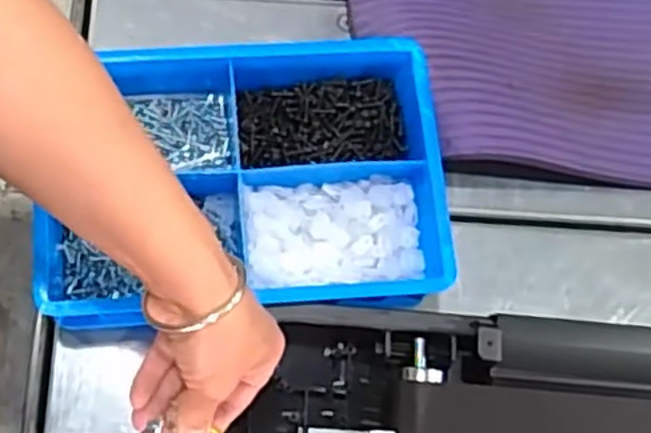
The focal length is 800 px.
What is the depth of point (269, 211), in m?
0.58
